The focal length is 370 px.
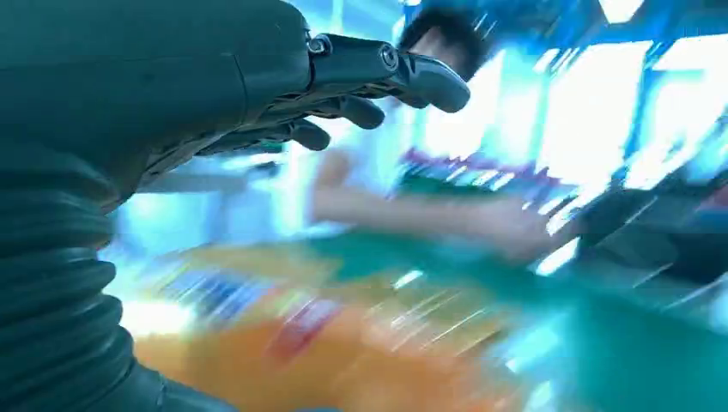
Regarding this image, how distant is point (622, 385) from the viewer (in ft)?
0.87

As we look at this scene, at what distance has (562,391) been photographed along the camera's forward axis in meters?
0.24

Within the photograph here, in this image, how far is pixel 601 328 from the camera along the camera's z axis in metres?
0.36

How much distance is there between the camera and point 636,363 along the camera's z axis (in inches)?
11.78

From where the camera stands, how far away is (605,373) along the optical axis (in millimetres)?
277

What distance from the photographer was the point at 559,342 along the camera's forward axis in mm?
317
